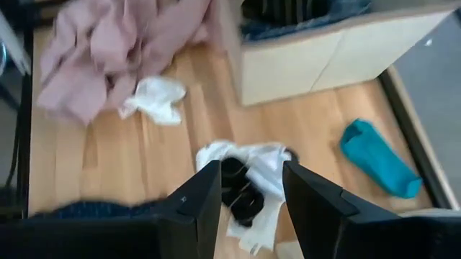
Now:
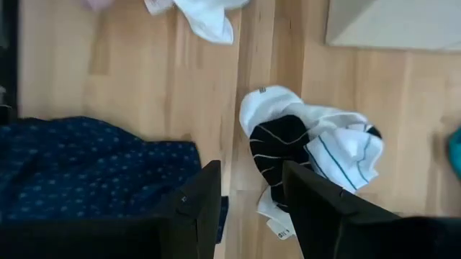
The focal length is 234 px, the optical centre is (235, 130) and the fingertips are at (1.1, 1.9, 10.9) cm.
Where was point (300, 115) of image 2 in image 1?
[235, 156]
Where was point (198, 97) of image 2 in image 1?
[165, 164]
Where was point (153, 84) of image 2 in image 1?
[131, 164]
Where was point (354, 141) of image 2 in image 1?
[272, 159]
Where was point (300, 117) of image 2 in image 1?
[235, 157]
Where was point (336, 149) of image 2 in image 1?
[265, 168]
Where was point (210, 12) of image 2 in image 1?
[162, 107]
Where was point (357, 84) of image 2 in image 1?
[269, 125]
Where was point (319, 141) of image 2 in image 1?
[253, 167]
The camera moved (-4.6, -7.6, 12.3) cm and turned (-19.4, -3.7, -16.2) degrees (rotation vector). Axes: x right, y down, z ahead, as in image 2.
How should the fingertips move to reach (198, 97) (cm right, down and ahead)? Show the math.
Same point in image 1: (165, 164)
Lens distortion: small
Without the rotation = (165, 164) rotated by (19.4, 3.7, 16.2) degrees = (184, 66)
Parallax in y = 66 - 97 = -31 px
Pixels from centre = 66 - 130 = -64 px
Depth = (focal length · move down - pixels from centre · move ahead) / parallax = (234 · (-7.6) - (-64) · 12.3) / (-31) = (-1778.4 - (-787.2)) / (-31) = -991.2 / (-31) = 32.0 cm
Right of the camera = (x - centre x) · depth / focal length = (198 - 235) · 32.0 / 234 = -5.1 cm
Down from the camera = (y - centre y) · depth / focal length = (97 - 130) · 32.0 / 234 = -4.5 cm
Offset = (right, down, depth) - fingertips = (-5.1, -4.5, 32.0) - (1.1, 1.9, 10.9) = (-6.2, -6.4, 21.1) cm
If I closed now, would that point be between the fingertips? no
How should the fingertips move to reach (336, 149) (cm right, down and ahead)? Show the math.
Same point in image 1: (265, 168)
Lens distortion: small
Without the rotation = (265, 168) rotated by (19.4, 3.7, 16.2) degrees = (280, 98)
Parallax in x = 280 - 336 = -56 px
Pixels from centre = 280 - 235 = 45 px
Depth = (focal length · move right - pixels from centre · move ahead) / parallax = (234 · (-4.6) - 45 · 12.3) / (-56) = (-1076.4 - 553.5) / (-56) = -1629.9 / (-56) = 29.1 cm
Right of the camera = (x - centre x) · depth / focal length = (336 - 235) · 29.1 / 234 = 12.6 cm
Down from the camera = (y - centre y) · depth / focal length = (149 - 130) · 29.1 / 234 = 2.4 cm
Offset = (right, down, depth) - fingertips = (12.6, 2.4, 29.1) - (1.1, 1.9, 10.9) = (11.5, 0.5, 18.2) cm
If I closed now, would that point be between the fingertips? no
